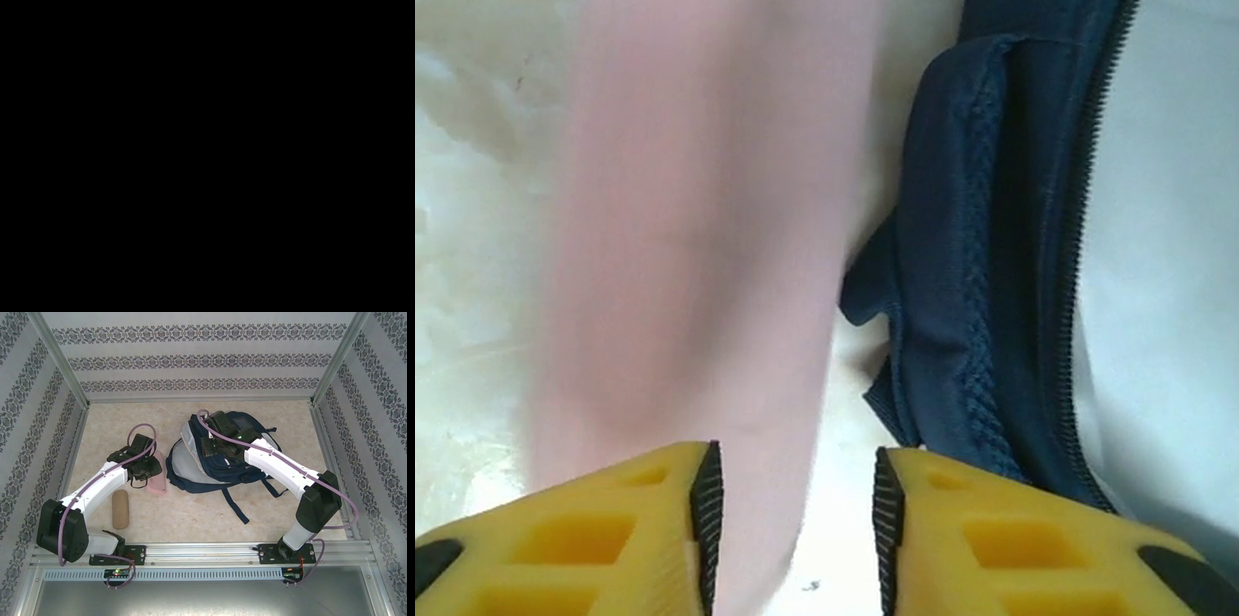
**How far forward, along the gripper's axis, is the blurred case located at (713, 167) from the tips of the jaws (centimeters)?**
10.5 centimeters.

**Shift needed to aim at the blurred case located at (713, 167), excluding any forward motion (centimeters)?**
Left by 2.4 centimeters, up by 0.9 centimeters.

